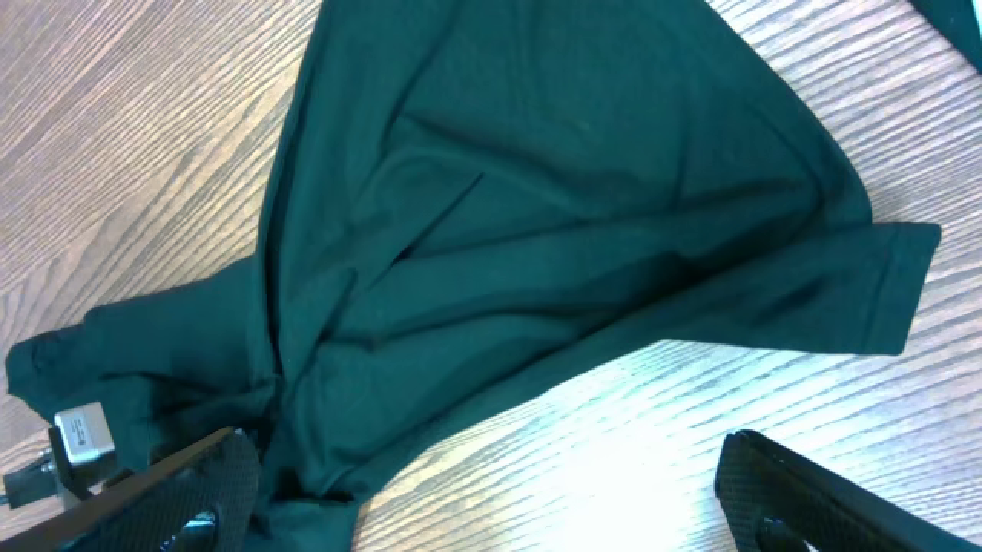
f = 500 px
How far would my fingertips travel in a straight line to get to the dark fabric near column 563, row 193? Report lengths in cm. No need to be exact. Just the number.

22

